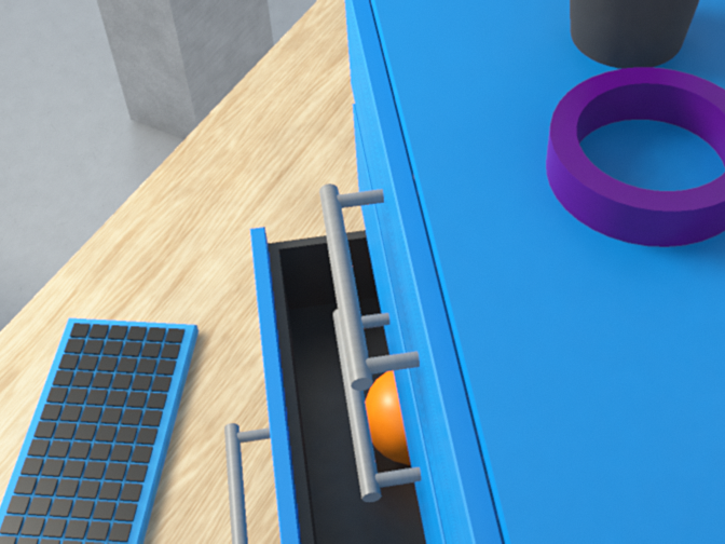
<question>Find the distance between the spot at pixel (38, 286) and the camera. Report lengths in centimeters.</question>
<answer>221.7</answer>
<question>So how far away from us is the keyboard at (98, 435) in this picture (centimeters)?</question>
<answer>97.0</answer>
<question>In this picture, how far from the camera is the spot at pixel (30, 432) (centimeters)?</question>
<answer>97.9</answer>
<question>Relative to the camera, is the spot at pixel (43, 213) nearer than the spot at pixel (402, 492)? Write 1 for yes and 0 for no.</question>
<answer>0</answer>
<question>Estimate the real-world distance between the keyboard at (98, 435) and the spot at pixel (38, 286). Report lengths in centimeters.</question>
<answer>132.4</answer>
<question>How far off is the spot at pixel (345, 493) from whoever took this picture (centimeters)?</question>
<answer>79.0</answer>
<question>Identify whichever of the spot at pixel (670, 22) and the spot at pixel (265, 461) lies farther from the camera.</question>
<answer>spot at pixel (265, 461)</answer>
